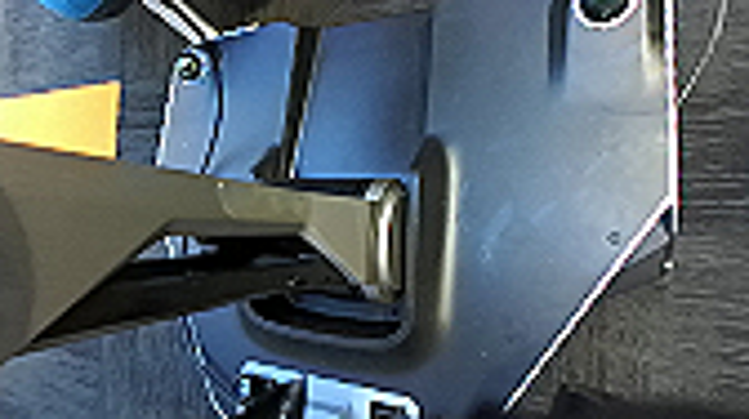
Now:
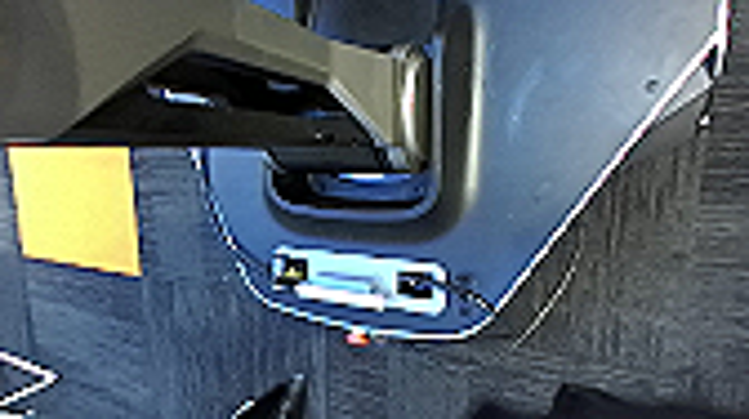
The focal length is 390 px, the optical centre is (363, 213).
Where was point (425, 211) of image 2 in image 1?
[399, 341]
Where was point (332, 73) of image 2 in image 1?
[308, 221]
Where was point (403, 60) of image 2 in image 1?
[380, 198]
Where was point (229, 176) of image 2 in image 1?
hidden
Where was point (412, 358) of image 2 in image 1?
out of view
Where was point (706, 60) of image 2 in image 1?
[662, 218]
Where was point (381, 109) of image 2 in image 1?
[355, 250]
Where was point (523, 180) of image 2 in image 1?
[497, 317]
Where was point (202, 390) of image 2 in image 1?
out of view
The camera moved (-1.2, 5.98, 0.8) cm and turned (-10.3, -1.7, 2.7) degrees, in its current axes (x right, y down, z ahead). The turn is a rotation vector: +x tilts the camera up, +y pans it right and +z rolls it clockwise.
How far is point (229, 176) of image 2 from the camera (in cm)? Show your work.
Match in image 1: hidden, so can't triangulate
Depth ≈ 53.3 cm
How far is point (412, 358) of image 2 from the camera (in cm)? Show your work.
Match in image 1: out of view, so can't triangulate
Depth ≈ 80.9 cm
